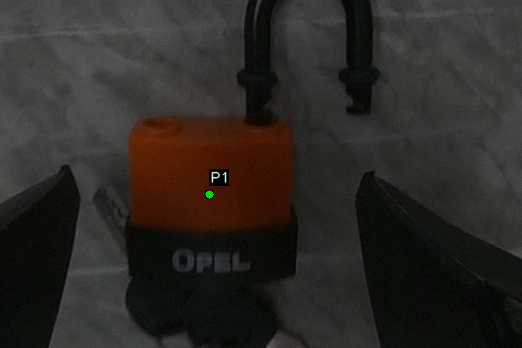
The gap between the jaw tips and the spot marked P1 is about 0.3 cm.
